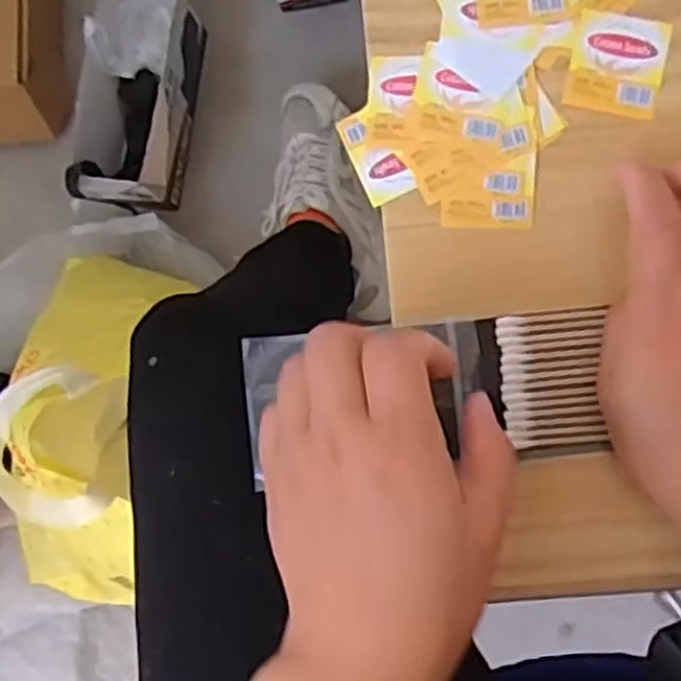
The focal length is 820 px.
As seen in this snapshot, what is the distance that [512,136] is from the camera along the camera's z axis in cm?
35.7

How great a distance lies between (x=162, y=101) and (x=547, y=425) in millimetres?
654

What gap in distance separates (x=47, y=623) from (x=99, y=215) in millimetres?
465

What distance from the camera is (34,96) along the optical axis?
3.032ft

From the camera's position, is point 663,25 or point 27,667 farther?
point 27,667

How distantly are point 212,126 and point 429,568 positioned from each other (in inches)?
31.68

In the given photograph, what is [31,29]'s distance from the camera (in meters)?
0.934

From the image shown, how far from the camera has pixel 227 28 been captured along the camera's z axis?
0.966m

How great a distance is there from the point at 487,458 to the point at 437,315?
8.6 centimetres

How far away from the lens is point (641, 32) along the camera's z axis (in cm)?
35.6

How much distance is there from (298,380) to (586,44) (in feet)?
0.652

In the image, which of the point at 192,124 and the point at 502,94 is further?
the point at 192,124

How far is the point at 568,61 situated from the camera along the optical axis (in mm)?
358

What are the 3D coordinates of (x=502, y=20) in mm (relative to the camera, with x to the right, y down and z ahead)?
(71, -140, 364)

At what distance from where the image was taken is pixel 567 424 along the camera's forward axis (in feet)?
1.093

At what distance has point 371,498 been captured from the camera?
0.256m

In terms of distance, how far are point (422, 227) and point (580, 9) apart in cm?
11.6

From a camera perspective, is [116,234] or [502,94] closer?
[502,94]

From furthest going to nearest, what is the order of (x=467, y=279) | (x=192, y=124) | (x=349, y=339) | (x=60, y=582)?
1. (x=192, y=124)
2. (x=60, y=582)
3. (x=467, y=279)
4. (x=349, y=339)

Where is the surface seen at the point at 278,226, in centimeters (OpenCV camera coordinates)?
(-6.2, -11.4, 82.6)

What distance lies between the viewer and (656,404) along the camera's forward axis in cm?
29.8

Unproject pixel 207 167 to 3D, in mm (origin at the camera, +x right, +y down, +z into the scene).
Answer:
(-155, -201, 966)

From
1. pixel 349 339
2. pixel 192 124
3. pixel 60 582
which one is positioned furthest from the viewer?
pixel 192 124
